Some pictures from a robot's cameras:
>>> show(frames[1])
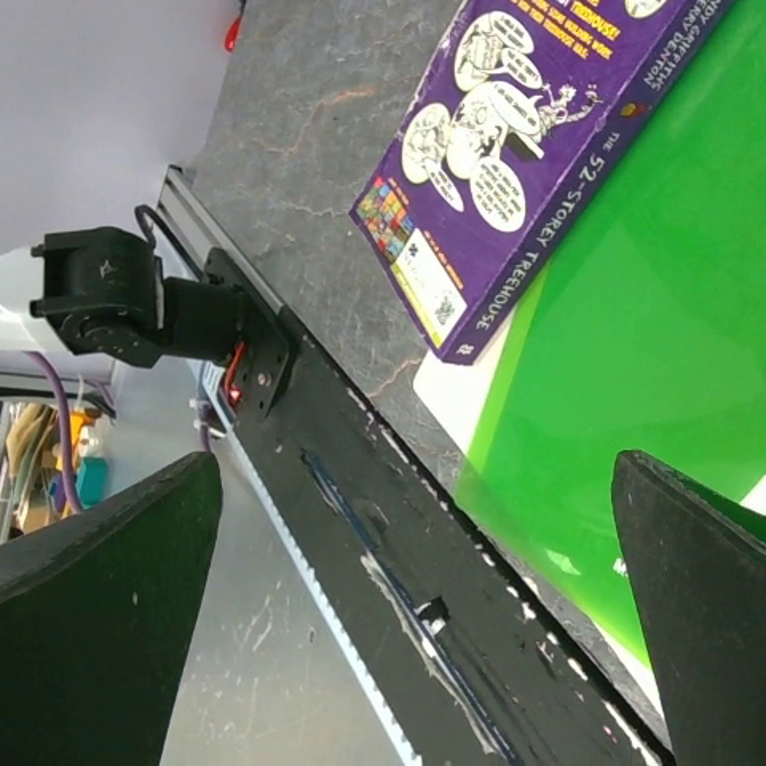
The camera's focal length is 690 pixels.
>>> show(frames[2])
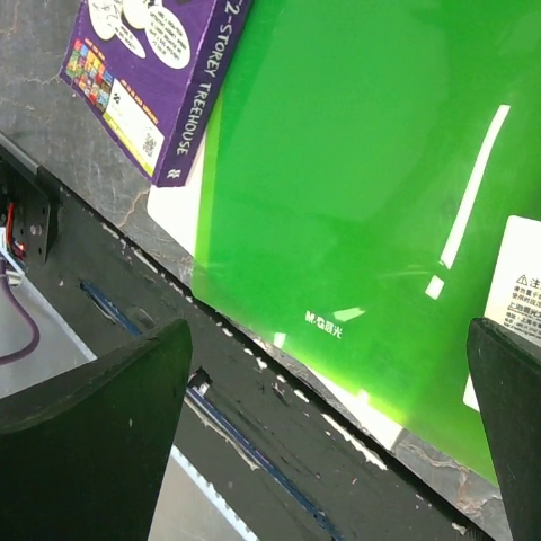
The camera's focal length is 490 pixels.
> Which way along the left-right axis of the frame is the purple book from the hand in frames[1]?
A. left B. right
B. right
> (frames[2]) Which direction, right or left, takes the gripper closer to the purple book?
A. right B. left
B. left
